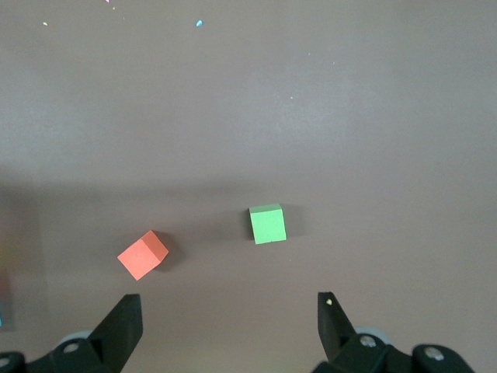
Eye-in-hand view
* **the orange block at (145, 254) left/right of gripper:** left
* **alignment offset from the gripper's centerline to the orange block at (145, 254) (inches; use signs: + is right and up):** [-7, -4]
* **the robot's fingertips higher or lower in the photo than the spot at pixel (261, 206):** lower
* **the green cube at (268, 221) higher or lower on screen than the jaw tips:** higher
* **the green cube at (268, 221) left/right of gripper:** right
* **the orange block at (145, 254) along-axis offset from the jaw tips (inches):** 15
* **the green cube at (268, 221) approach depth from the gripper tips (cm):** 39
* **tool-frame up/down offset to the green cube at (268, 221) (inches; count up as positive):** -2
